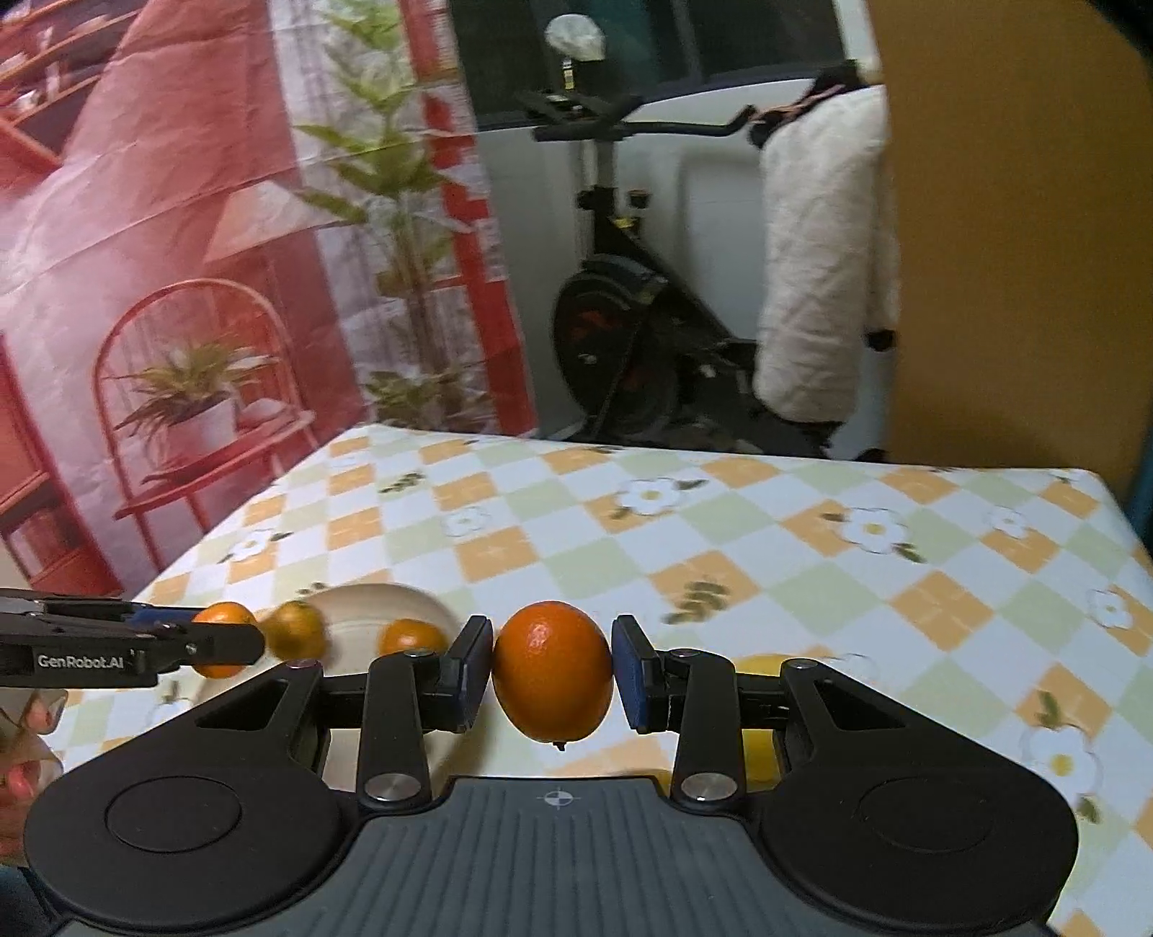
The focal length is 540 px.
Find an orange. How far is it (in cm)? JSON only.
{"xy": [550, 655], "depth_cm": 12.8}
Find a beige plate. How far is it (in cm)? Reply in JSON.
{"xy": [362, 610], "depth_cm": 35.4}
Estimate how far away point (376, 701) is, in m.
0.08
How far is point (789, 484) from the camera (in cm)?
41.0
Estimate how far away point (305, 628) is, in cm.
31.4
